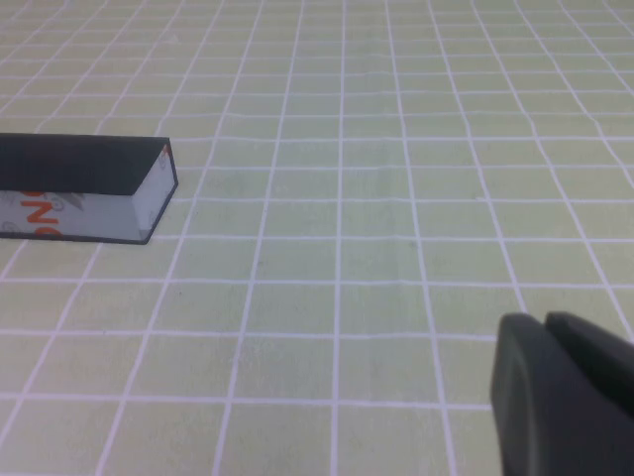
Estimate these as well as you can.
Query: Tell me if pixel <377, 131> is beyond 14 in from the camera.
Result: yes
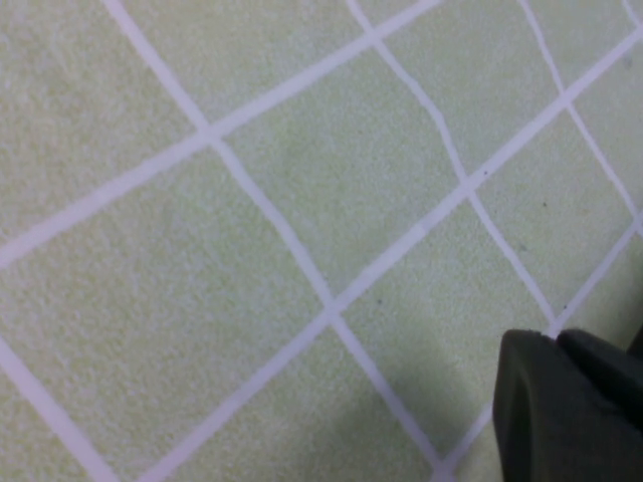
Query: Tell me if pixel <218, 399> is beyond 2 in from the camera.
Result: yes
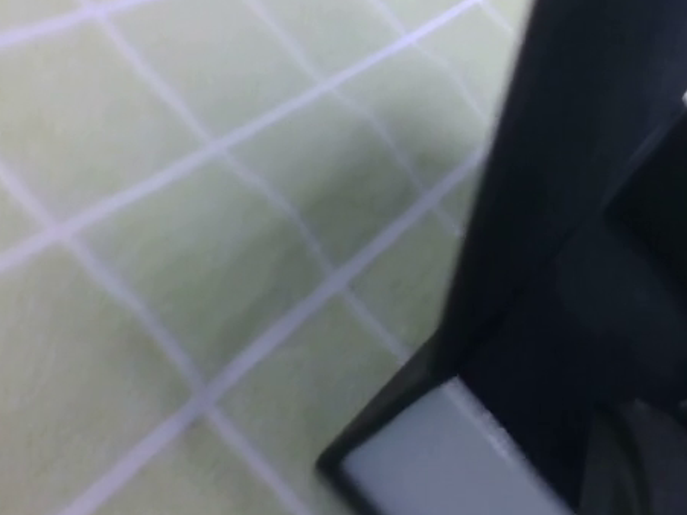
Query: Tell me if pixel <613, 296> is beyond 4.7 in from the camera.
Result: yes
